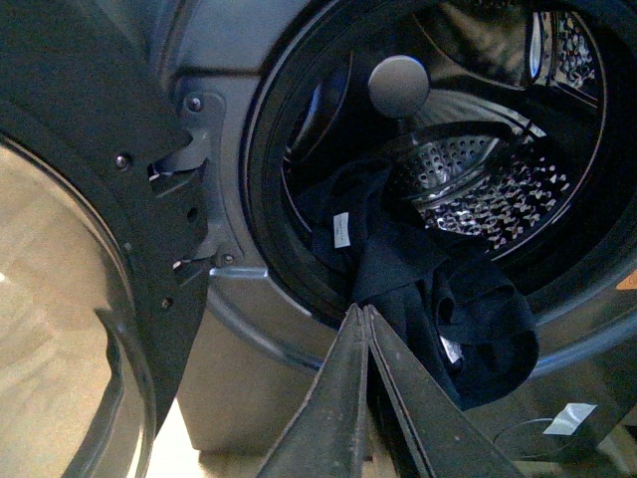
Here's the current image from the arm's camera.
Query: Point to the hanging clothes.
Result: x=469, y=318
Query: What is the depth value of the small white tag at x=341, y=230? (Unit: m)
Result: 0.470
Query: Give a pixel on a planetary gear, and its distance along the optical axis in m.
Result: no planetary gear in this image
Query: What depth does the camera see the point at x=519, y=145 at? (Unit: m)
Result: 0.736
